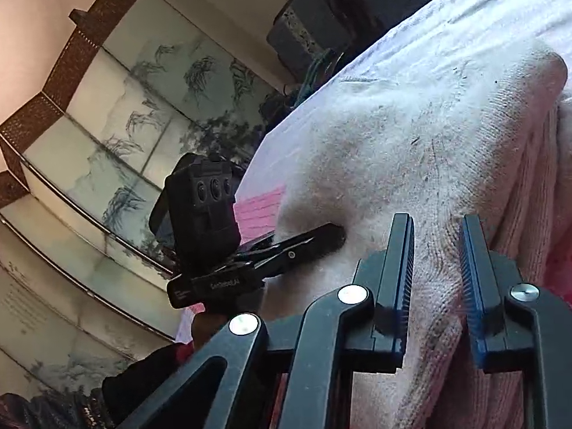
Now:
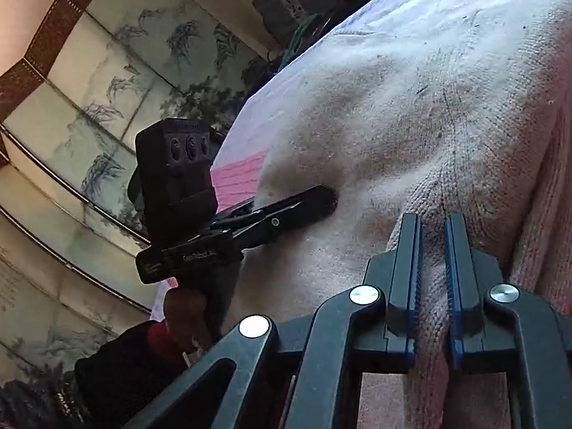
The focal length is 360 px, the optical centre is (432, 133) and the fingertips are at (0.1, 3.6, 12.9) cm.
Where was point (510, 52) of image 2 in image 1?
[484, 104]
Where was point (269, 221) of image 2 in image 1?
[286, 254]
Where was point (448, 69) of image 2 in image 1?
[437, 121]
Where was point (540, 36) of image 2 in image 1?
[508, 90]
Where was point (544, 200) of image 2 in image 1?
[507, 234]
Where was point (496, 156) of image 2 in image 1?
[471, 193]
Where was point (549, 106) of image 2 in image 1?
[514, 152]
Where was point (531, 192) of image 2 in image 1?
[497, 226]
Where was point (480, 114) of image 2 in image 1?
[458, 159]
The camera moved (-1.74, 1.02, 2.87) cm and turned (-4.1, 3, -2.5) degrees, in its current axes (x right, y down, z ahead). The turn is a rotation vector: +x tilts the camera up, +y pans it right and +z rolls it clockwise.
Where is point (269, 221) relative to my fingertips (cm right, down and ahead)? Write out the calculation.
Same point in image 1: (286, 254)
Lens distortion: too large to triangulate
Depth ≈ 19.6 cm
Right of the camera ≈ -9.8 cm
Down from the camera ≈ 5.3 cm
Offset = (right, down, depth) - fingertips = (-9.8, 5.3, 19.6) - (0.1, 3.6, 12.9) = (-9.9, 1.7, 6.7) cm
If I closed now, would that point be between the fingertips? no
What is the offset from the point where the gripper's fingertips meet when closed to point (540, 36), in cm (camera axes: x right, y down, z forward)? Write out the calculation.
Same point in image 1: (508, 90)
Lens distortion: too large to triangulate
Depth ≈ 14.3 cm
Right of the camera ≈ 4.6 cm
Down from the camera ≈ -4.1 cm
Offset = (right, down, depth) - fingertips = (4.6, -4.1, 14.3) - (0.1, 3.6, 12.9) = (4.5, -7.7, 1.4) cm
If I closed now, would that point be between the fingertips? no
